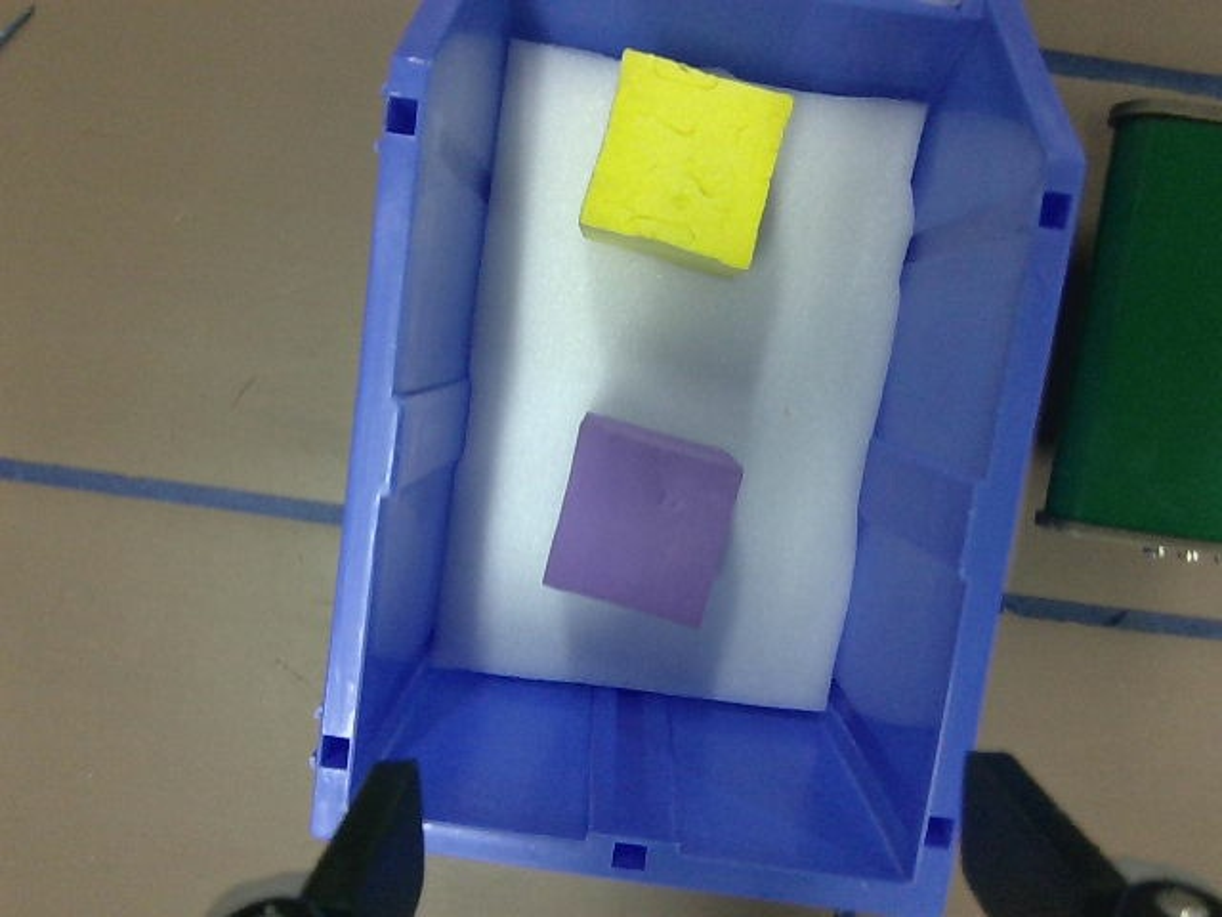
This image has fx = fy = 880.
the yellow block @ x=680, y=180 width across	5.7 cm
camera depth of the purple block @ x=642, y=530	31.3 cm
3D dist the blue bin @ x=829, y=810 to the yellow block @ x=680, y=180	22.8 cm
